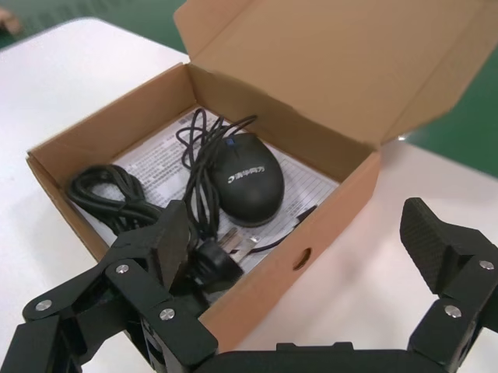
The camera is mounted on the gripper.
### I'd like to know the width of the mouse seen at x=247, y=179. Answer in centimetres. No need to be exact.
6 cm

### Next: the mouse seen at x=247, y=179 or the sheet seen at x=154, y=158, which is closer to the camera?
the mouse

### What's the spatial distance between the sheet seen at x=154, y=158 and the mouse seen at x=247, y=179, in centimetres? No need to be exact.
13 cm

